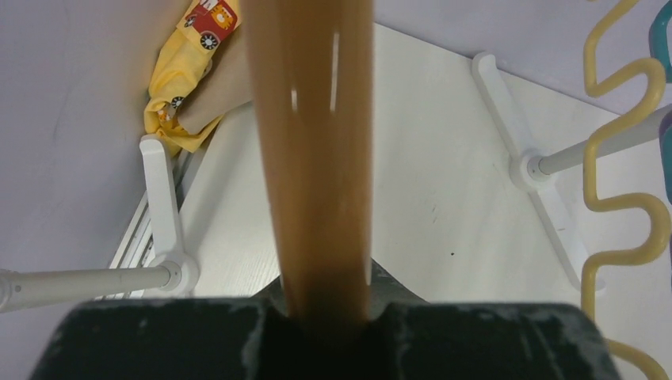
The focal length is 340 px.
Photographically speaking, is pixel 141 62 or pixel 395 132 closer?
pixel 141 62

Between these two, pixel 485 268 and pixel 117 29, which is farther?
pixel 485 268

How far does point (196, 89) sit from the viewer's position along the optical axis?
0.43 meters

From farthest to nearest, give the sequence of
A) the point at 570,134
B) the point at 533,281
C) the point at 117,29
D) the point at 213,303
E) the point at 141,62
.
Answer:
the point at 570,134, the point at 533,281, the point at 141,62, the point at 117,29, the point at 213,303

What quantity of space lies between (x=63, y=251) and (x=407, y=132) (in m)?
0.46

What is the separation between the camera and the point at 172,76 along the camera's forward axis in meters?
0.40

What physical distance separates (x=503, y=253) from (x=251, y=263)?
0.35 metres

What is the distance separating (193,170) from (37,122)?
0.608 ft

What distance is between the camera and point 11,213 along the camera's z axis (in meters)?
0.31

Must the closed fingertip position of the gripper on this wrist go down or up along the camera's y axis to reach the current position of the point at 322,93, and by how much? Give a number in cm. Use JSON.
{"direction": "up", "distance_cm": 3.3}

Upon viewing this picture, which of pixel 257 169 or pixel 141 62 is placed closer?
pixel 141 62

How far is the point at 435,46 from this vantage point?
0.52m

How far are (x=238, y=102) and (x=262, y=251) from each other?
20.1 centimetres

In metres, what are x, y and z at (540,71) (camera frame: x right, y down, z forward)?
(0.289, -0.174, 0.493)

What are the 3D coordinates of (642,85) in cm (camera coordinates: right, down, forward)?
(40.7, -14.2, 45.9)

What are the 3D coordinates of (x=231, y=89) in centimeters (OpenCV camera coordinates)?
(-14.2, -13.1, 44.1)

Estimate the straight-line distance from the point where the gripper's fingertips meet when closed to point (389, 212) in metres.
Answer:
0.34

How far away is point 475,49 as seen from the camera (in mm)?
498

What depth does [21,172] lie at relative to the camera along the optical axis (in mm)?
309

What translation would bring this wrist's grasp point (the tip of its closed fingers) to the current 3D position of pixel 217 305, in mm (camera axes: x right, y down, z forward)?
(-11, -7, -115)

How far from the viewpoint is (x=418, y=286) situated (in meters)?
0.47

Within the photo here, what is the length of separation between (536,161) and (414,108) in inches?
7.13

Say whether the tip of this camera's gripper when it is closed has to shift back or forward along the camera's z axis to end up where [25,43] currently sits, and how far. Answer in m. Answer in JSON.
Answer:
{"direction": "forward", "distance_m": 0.123}

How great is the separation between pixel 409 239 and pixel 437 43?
0.30 metres

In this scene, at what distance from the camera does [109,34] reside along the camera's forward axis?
34.4 centimetres

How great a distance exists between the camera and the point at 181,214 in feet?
1.51

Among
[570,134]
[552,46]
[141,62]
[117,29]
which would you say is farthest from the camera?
[570,134]
